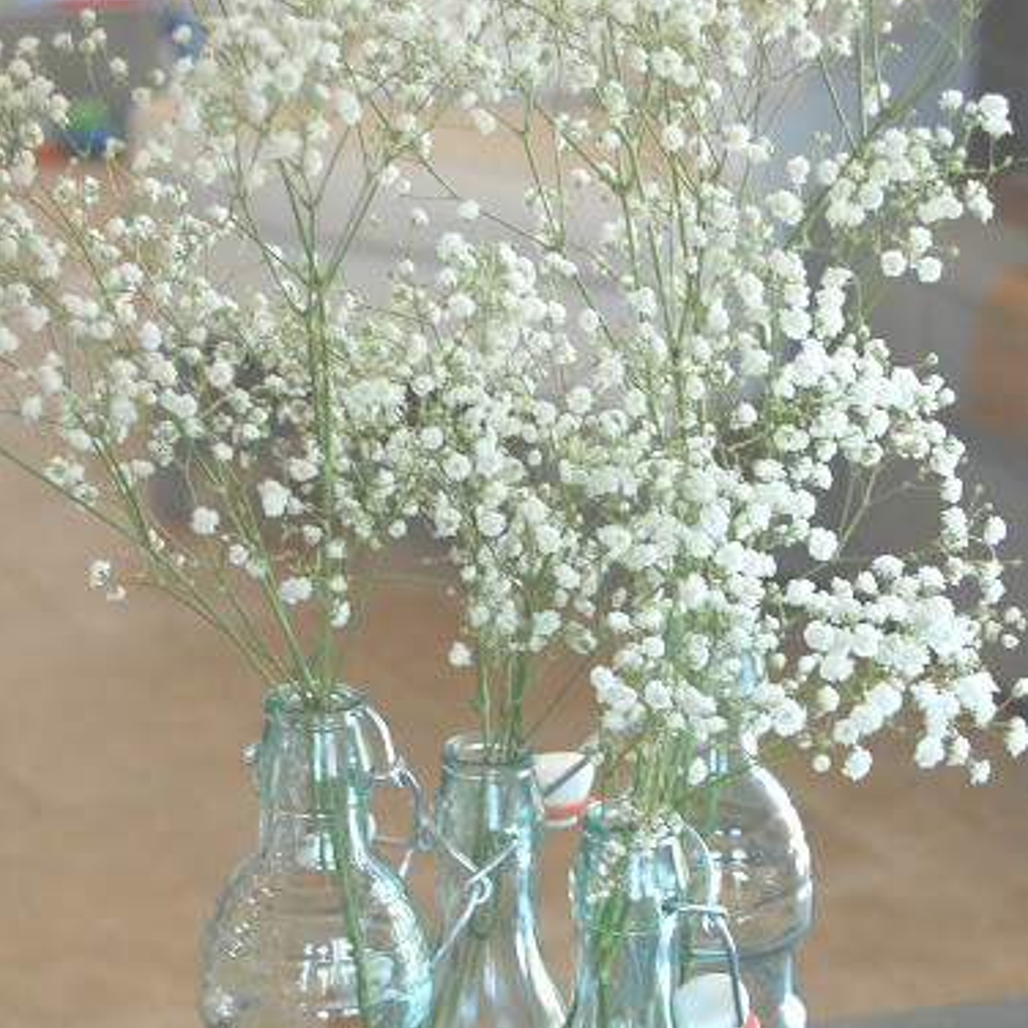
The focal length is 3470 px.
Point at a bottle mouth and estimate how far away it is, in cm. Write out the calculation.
Position in the image: (630, 827)
Edges: (580, 818), (684, 835)
Apparent size = sqrt((684 - 580)^2 + (835 - 818)^2) = 105 px
True size: about 3.0 cm
Depth = focal length * true size / apparent size = 3470 * 3.0 / 105 = 99.1 cm
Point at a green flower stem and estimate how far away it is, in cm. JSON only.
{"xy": [359, 985], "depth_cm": 102.4}
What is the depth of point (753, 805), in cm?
113.9
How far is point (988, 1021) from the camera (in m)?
1.346
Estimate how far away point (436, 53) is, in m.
0.952
